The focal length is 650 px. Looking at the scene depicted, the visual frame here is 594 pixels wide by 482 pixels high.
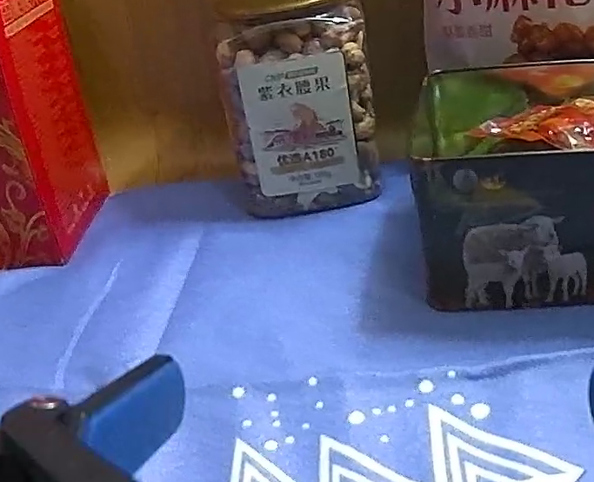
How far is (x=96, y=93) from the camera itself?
0.49m

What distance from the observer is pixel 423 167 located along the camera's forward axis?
0.905 feet

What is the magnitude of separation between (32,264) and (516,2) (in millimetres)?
361

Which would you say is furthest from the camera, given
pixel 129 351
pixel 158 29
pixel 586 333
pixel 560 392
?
pixel 158 29

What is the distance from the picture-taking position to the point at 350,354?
0.30 metres

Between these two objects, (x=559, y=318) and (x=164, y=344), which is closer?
(x=559, y=318)

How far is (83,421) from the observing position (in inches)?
4.05

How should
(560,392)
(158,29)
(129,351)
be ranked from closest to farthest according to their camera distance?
(560,392) < (129,351) < (158,29)

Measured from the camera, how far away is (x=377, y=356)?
29.4 cm

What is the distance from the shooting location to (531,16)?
0.36 meters

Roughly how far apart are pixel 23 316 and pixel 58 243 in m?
0.07

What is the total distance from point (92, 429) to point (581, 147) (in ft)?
0.83

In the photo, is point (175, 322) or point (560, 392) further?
point (175, 322)

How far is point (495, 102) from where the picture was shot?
37.0 centimetres

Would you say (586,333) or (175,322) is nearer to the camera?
(586,333)

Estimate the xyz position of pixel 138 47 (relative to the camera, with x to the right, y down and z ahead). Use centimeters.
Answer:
(-12.4, -14.5, 47.0)

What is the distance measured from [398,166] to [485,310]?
0.591 feet

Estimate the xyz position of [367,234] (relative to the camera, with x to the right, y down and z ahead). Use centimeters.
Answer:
(4.2, -0.4, 38.7)

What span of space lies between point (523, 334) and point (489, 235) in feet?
0.17

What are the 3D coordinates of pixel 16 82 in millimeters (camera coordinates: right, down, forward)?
(-175, -94, 364)

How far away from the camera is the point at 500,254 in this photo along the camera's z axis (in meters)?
0.29

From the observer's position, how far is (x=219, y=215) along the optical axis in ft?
1.43

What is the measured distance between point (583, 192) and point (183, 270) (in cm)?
22.7
